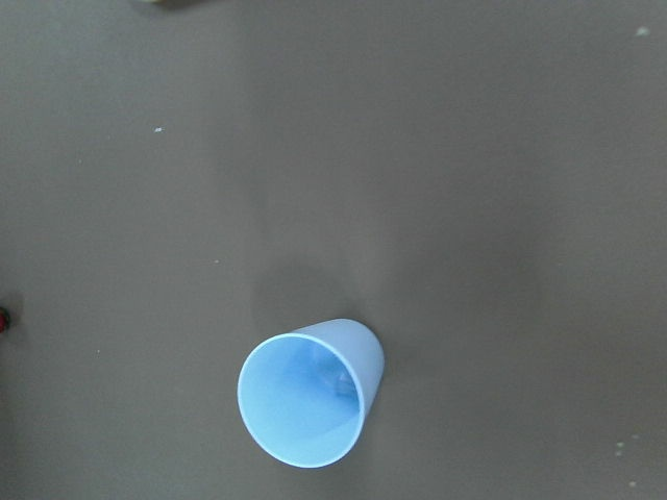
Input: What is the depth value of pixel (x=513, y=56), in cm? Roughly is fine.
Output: Pixel (x=513, y=56) sits about 29cm away.
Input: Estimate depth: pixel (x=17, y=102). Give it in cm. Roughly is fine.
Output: Roughly 44cm.
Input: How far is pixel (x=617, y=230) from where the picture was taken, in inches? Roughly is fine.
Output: 11in, roughly.
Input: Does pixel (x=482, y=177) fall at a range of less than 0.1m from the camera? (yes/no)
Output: no
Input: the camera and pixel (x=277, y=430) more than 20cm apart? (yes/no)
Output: yes
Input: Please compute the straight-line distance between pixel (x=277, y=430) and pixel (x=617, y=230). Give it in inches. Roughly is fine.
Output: roughly 9in
